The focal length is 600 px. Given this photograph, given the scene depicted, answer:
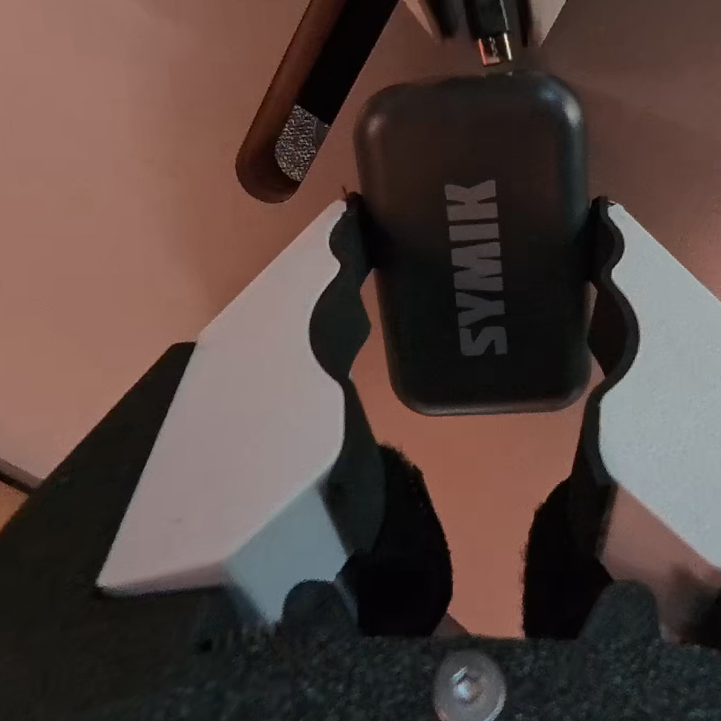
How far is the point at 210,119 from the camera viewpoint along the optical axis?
18.3cm

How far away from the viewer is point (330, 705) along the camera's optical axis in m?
0.055

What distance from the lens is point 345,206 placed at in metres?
0.124

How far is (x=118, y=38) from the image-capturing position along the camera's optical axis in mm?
178

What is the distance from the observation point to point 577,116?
10.4cm

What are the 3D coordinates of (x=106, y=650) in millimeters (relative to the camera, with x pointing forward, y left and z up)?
(66, 22, -26)

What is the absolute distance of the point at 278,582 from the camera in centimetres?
7.3

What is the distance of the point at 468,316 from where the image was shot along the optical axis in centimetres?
12.7

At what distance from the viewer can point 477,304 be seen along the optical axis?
0.125 m

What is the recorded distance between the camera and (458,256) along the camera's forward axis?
121mm
